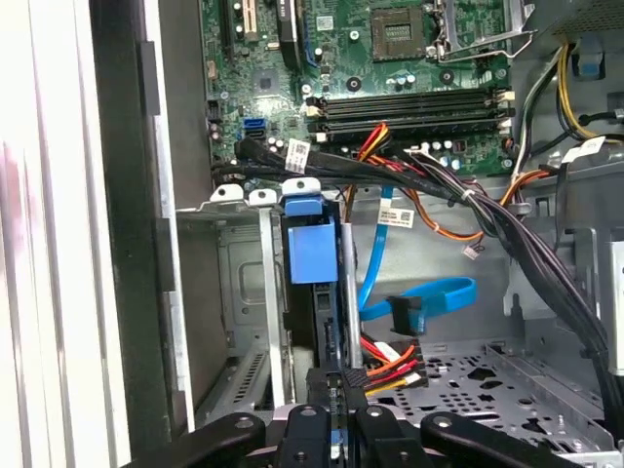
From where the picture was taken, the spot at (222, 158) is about 31.4 cm away.
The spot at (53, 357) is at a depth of 34.3 cm.
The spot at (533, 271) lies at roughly 21.1 cm from the camera.
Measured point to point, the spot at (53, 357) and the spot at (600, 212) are 43.3 cm apart.
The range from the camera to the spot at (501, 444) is 9.8 cm.
